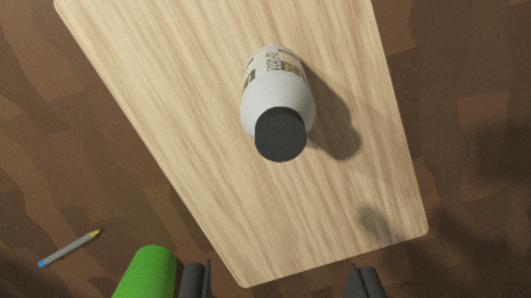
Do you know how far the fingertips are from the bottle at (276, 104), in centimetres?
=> 12.2
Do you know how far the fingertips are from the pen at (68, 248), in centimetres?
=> 36.8
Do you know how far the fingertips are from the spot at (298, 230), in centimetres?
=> 28.5
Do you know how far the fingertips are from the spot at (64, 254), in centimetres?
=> 37.7
